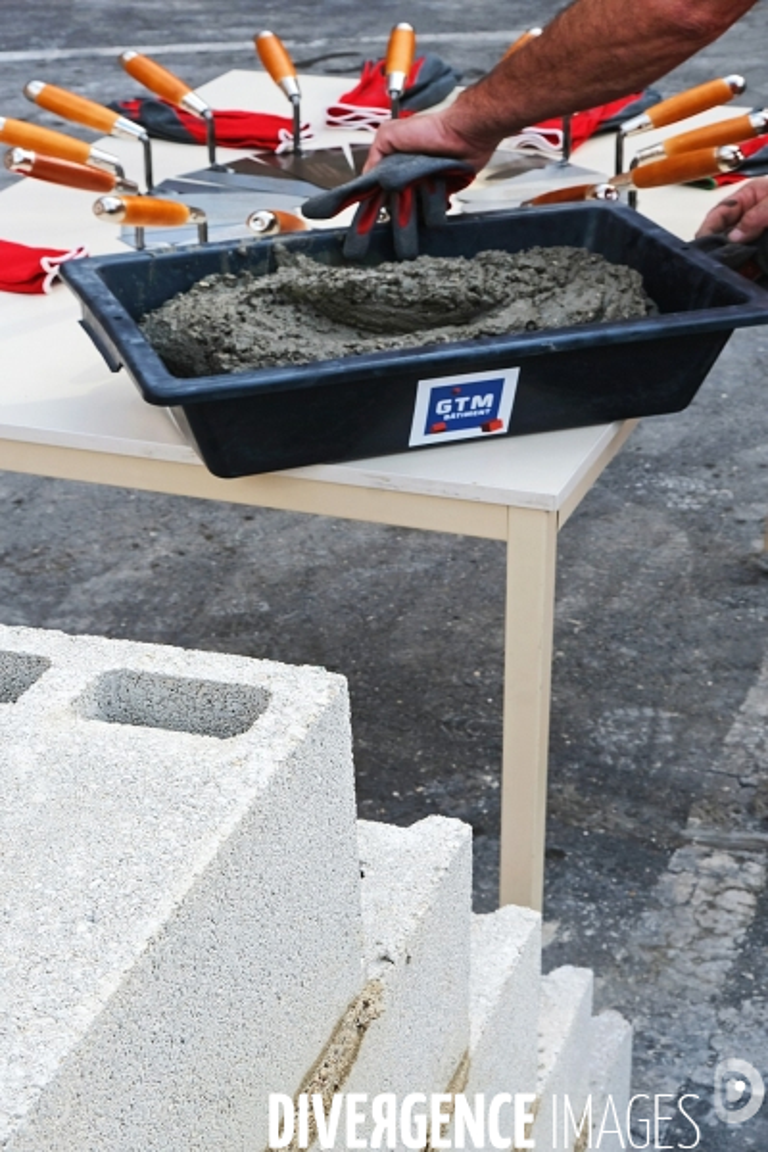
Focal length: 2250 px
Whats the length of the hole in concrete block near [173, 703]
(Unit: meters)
0.127 meters.
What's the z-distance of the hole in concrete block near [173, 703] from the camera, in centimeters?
156.2 centimeters.
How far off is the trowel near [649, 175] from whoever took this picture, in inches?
96.1 inches.
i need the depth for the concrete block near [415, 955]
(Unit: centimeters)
171.7 centimeters.
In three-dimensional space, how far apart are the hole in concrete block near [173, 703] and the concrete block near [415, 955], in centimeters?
30.5 centimeters.
